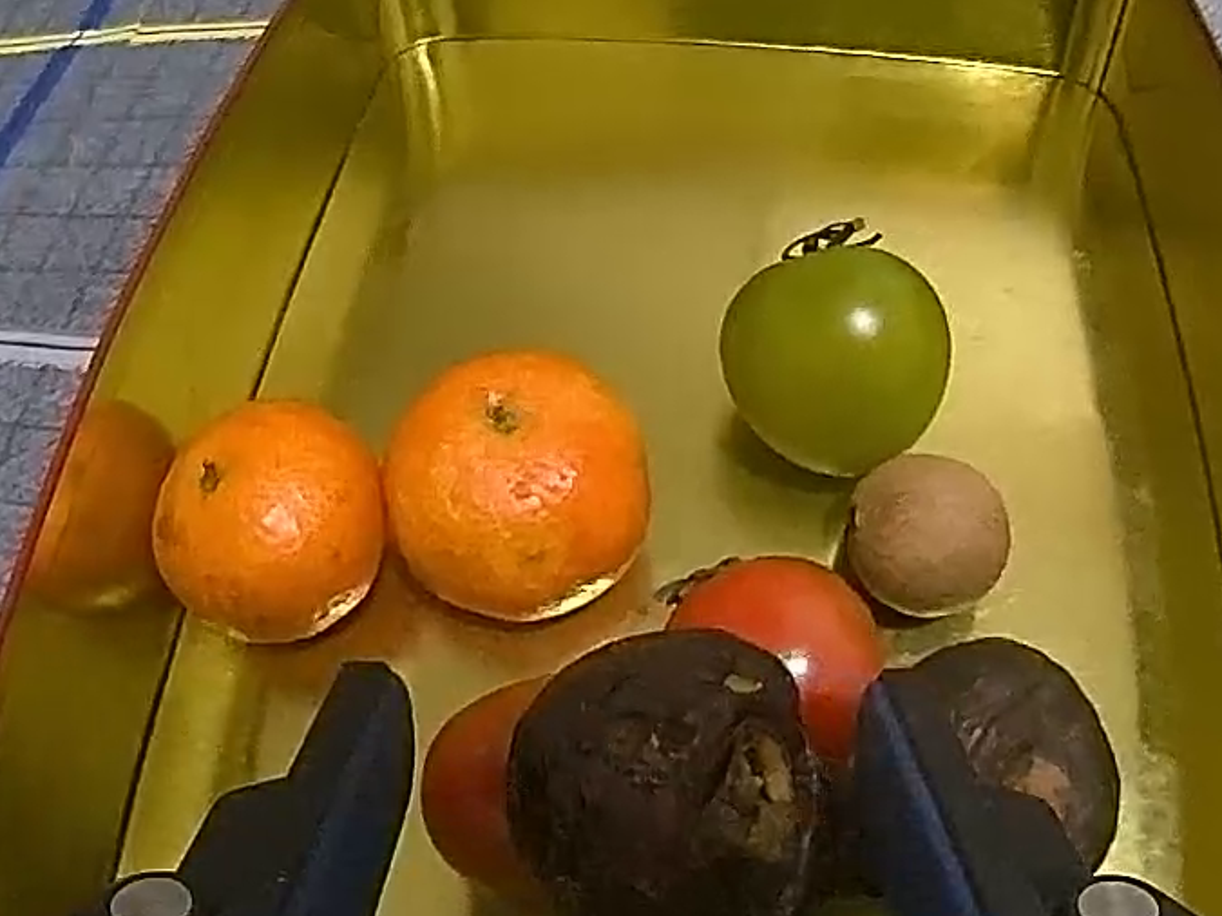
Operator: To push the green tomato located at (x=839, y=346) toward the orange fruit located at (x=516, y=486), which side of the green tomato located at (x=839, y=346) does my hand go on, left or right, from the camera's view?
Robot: right
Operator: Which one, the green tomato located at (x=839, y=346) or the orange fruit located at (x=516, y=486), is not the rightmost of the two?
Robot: the orange fruit
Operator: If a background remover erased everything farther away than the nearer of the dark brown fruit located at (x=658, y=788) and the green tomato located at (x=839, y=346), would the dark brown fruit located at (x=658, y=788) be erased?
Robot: no
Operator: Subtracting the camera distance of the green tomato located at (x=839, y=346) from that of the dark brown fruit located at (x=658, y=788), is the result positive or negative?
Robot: negative
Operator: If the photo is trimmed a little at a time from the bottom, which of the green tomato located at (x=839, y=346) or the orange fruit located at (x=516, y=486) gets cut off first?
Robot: the orange fruit
